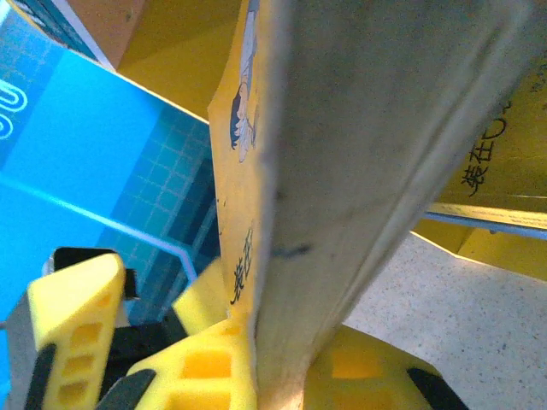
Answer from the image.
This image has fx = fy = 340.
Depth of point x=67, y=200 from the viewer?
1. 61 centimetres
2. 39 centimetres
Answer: 1
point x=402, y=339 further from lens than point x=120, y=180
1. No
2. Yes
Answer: 1
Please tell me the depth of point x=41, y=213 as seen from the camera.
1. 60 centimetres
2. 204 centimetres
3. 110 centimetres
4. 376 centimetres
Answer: 1
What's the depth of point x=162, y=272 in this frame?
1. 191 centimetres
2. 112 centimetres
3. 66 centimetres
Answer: 3
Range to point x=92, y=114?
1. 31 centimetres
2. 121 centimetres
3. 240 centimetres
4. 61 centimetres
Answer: 4
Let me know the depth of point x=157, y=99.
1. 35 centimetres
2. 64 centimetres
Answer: 2
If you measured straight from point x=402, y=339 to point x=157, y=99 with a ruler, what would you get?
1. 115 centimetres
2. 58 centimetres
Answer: 2
